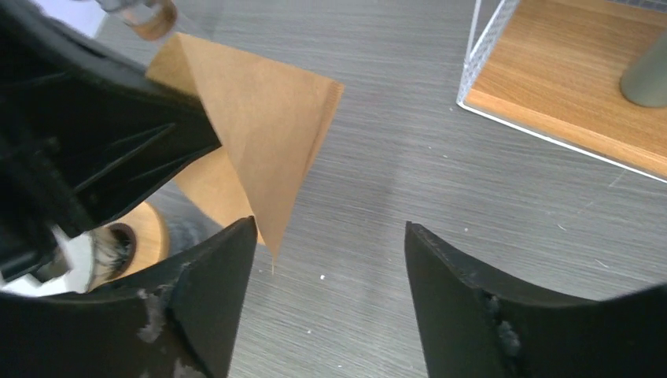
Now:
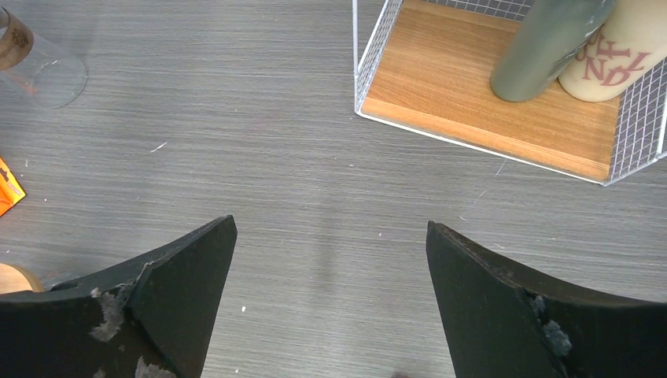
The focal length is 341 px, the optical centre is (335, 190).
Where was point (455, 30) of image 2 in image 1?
[584, 22]
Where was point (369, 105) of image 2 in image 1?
[473, 97]
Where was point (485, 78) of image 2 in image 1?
[615, 77]
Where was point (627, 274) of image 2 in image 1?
out of view
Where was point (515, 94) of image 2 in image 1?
[651, 98]
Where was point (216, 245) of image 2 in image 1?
on the gripper
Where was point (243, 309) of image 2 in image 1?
[322, 277]
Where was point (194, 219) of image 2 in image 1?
[288, 188]
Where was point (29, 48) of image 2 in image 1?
[173, 22]
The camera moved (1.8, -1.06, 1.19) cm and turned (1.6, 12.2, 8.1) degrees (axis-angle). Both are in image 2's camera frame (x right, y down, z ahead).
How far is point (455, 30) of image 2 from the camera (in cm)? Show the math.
In image 1: (584, 22)
Lens distortion: small
Corrected for the turn = (584, 22) rotated by (-1.6, -12.2, -8.1) degrees = (463, 27)
Parallax in x = 463 - 455 = 8 px, too small to triangulate
Depth ~ 45.2 cm
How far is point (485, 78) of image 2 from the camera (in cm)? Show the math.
In image 1: (615, 77)
Lens distortion: small
Corrected for the turn = (615, 77) rotated by (-1.6, -12.2, -8.1) degrees = (494, 73)
Parallax in x = 494 - 485 = 9 px, too small to triangulate
Depth ~ 42.5 cm
